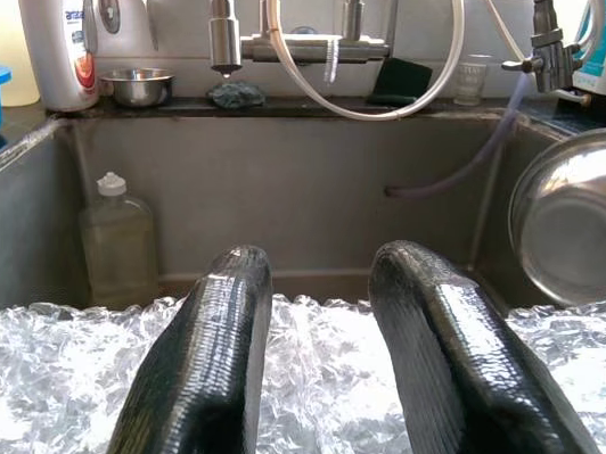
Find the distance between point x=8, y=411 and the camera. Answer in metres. 0.115m.
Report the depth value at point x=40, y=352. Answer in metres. 0.124m.
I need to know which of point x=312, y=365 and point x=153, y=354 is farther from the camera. Point x=312, y=365.
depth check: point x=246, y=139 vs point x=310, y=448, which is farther Point x=246, y=139.
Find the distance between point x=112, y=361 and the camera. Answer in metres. 0.134m.
